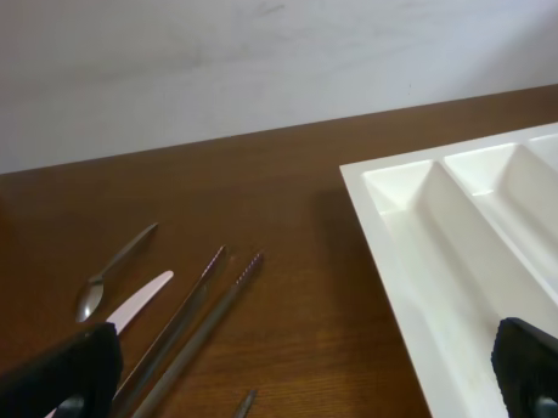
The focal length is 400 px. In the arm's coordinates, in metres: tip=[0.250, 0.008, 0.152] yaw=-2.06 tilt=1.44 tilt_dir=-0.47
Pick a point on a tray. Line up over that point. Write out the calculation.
Tray: at (407, 244)
Going straight down, the gripper lands: below the picture
Offset right in the picture: about 0.064 m
Offset up in the picture: about 0.214 m
Picture right, in the arm's axes = (cos(yaw), sin(yaw)) = (cos(-2.06), sin(-2.06)) = (-0.470, -0.883)
Picture up, in the arm's axes = (-sin(yaw), cos(yaw)) = (0.883, -0.470)
Move = offset right * picture right + offset up * picture up = 0.064 * (-0.470, -0.883) + 0.214 * (0.883, -0.470) = (0.159, -0.157) m
Goal = tip + move = (0.250, 0.008) + (0.159, -0.157) = (0.409, -0.149) m
Distance to move = sqrt(0.159^2 + (-0.157)^2) = 0.223 m
Lined up before the move (within 0.02 m)? 0.223 >= 0.02, so no
